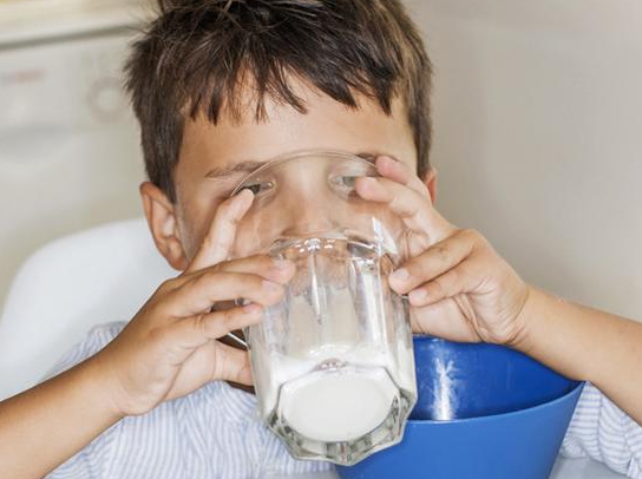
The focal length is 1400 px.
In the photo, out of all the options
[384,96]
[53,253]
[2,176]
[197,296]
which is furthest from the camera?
[2,176]

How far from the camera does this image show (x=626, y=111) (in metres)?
1.50

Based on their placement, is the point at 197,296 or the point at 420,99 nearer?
the point at 197,296

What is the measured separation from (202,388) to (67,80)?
1182 millimetres

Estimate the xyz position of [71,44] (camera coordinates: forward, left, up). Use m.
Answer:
(2.22, 0.40, 0.31)

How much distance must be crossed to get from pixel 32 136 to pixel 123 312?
0.98 meters

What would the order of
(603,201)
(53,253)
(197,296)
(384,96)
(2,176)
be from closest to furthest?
1. (197,296)
2. (384,96)
3. (53,253)
4. (603,201)
5. (2,176)

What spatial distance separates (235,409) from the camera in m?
1.14

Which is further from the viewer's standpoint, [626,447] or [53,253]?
[53,253]

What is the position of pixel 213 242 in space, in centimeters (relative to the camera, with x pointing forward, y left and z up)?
(88, 7, 0)

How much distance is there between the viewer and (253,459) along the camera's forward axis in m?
1.14

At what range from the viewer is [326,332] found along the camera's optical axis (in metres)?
0.78

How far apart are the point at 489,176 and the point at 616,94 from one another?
40 centimetres

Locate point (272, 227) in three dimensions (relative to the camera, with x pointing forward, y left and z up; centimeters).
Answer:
(86, 3, 1)

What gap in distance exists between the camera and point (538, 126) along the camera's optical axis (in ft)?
5.65

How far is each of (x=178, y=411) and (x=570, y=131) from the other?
695mm

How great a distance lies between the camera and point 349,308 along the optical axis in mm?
794

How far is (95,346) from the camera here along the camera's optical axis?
1.18m

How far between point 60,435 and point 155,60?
1.15 ft

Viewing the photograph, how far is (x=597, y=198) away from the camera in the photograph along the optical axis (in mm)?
1594

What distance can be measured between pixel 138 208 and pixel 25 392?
4.49 ft

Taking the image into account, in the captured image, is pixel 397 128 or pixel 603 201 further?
pixel 603 201

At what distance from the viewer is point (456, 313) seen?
0.94 metres
